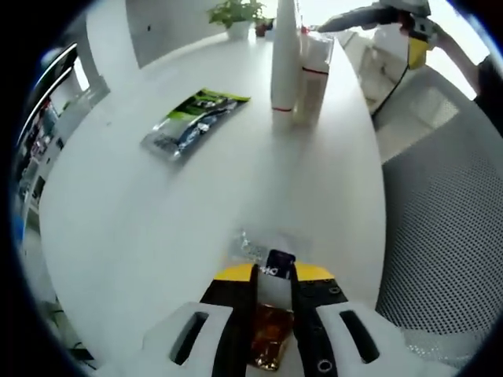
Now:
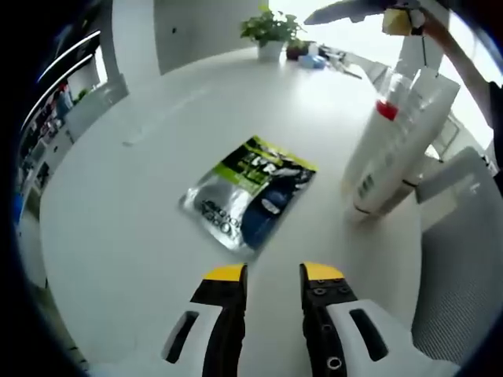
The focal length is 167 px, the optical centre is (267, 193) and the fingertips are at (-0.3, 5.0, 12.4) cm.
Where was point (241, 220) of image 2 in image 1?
[180, 139]
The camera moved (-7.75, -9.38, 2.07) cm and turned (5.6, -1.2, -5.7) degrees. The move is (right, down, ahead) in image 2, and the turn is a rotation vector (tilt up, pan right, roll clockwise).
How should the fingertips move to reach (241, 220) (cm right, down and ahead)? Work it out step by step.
In image 1: (180, 139)
Lens distortion: too large to triangulate
Depth by eye ≈ 18.0 cm
Right of the camera = (x − centre x) × depth / focal length = (241 − 267) × 18.0 / 167 = -2.8 cm
Down from the camera = (y − centre y) × depth / focal length = (220 − 193) × 18.0 / 167 = 2.9 cm
Offset = (right, down, depth) − fingertips = (-2.8, 2.9, 18.0) − (-0.3, 5.0, 12.4) = (-2.5, -2.1, 5.6) cm
Between the fingers? no
